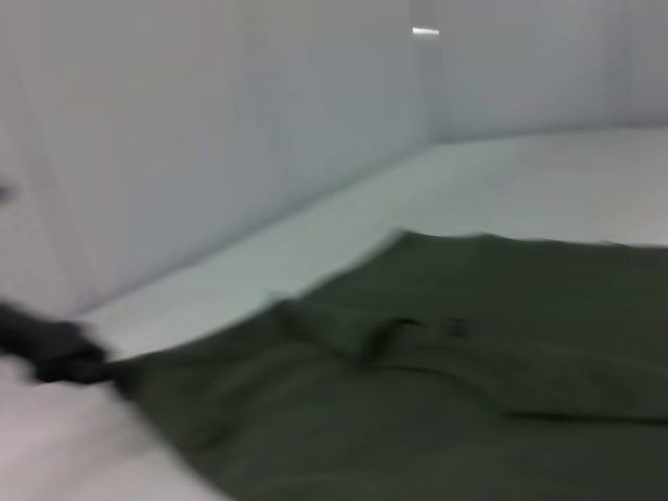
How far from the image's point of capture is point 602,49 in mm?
1008

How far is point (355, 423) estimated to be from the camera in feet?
1.491

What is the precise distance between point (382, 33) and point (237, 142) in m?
0.375

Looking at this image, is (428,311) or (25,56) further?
(25,56)

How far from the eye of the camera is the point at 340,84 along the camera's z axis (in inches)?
45.21

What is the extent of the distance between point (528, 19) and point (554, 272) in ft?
2.105

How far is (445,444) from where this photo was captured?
40.6 cm

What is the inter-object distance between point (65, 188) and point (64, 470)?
468mm

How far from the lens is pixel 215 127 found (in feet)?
3.281

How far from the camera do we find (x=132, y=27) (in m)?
0.896

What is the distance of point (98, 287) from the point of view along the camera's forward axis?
3.002 feet

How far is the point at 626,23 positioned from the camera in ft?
3.166

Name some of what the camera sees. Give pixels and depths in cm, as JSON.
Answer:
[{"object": "shirt", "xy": [439, 407], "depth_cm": 44.4}]

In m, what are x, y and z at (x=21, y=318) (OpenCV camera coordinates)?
(-0.262, 0.055, 0.525)

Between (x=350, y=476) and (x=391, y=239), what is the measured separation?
18.02 inches

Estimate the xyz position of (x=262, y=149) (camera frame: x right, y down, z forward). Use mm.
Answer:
(-130, -173, 1063)

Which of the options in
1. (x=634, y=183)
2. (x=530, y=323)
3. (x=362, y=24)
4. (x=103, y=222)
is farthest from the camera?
(x=362, y=24)

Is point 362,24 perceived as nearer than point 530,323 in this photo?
No
